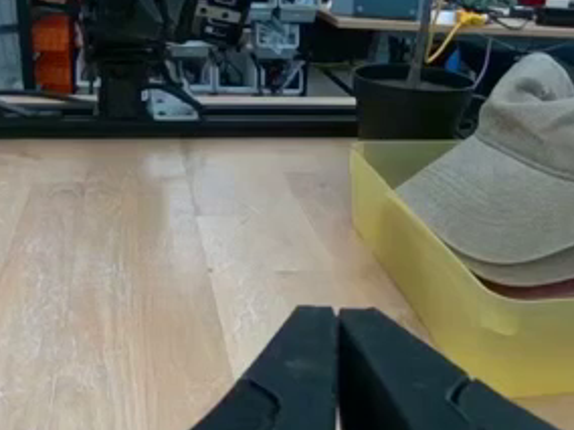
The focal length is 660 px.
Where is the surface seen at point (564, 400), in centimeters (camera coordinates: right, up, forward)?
(15.3, -10.3, 36.5)

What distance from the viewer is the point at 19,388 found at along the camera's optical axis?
340mm

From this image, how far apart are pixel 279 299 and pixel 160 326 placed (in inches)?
3.25

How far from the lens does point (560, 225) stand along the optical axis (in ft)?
1.31

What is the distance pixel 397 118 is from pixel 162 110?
0.28m

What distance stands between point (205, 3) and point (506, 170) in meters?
0.30

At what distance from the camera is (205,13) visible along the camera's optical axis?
576 mm

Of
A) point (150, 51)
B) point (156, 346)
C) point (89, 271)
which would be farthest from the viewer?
point (150, 51)

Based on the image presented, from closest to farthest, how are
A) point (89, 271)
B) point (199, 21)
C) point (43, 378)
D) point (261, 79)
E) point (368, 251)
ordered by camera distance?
point (43, 378)
point (89, 271)
point (368, 251)
point (199, 21)
point (261, 79)

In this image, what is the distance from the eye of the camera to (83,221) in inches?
20.70

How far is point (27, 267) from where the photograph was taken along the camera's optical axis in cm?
45.3

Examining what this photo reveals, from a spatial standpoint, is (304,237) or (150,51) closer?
(304,237)

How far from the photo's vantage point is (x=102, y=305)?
1.369 feet

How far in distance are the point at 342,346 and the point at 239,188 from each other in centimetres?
52.7

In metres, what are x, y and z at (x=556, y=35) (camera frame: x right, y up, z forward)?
(1.017, 0.680, 2.486)

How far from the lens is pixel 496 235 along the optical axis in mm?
404

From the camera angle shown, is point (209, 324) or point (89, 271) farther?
point (89, 271)

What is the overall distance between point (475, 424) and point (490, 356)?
302 mm

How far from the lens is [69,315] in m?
0.40

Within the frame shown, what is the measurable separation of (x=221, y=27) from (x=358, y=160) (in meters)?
0.18

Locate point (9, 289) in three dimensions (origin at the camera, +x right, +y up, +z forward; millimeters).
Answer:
(-183, -49, 426)

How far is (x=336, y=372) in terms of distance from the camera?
0.08 meters
